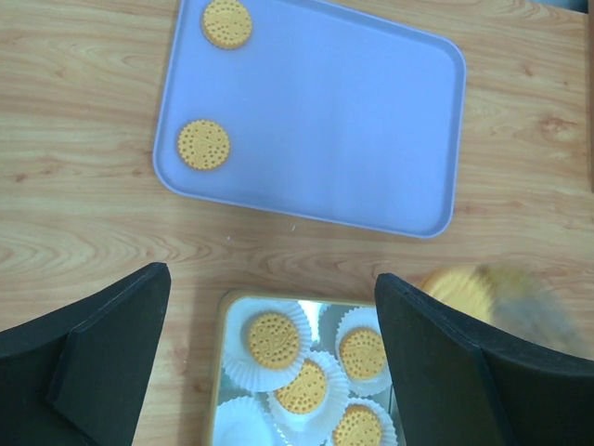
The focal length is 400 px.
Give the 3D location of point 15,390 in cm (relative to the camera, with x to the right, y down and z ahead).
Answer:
(-4.5, 2.7, 6.0)

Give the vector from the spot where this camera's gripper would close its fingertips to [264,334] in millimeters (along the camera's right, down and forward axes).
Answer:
(-19, 80, 208)

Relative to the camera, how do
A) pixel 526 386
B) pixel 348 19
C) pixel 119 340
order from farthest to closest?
pixel 348 19, pixel 119 340, pixel 526 386

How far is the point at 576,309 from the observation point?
0.484 metres

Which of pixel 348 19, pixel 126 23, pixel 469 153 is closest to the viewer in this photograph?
pixel 126 23

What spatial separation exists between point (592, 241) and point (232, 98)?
456 millimetres

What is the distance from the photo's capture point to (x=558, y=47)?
507 mm

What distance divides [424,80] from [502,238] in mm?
197

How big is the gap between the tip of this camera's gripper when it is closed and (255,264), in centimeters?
23.6

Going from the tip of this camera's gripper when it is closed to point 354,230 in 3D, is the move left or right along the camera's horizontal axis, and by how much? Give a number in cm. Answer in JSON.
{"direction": "right", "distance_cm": 6.7}

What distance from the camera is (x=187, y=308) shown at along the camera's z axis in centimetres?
36.1

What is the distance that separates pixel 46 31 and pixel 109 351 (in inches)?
14.46

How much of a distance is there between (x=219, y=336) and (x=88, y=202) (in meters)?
0.166

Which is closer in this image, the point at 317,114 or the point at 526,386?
the point at 526,386

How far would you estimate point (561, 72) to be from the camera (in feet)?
1.659

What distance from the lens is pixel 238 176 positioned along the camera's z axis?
38.1 centimetres

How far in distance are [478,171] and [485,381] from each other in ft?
1.413

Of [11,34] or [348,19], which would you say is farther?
[348,19]

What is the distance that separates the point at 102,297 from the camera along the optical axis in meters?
0.104

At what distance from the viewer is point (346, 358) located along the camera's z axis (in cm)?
38.4

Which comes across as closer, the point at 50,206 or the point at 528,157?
the point at 50,206

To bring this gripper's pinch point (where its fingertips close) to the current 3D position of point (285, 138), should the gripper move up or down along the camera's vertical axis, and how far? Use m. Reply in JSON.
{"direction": "up", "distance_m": 0.103}

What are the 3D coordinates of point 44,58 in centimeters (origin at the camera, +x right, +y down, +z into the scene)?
(-22.6, -14.7, 34.2)

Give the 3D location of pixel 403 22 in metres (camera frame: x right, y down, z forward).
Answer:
(0.116, -0.220, 0.449)

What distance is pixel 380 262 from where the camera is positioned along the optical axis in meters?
0.419

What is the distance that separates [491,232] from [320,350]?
23.8 centimetres

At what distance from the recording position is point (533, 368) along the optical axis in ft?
0.211
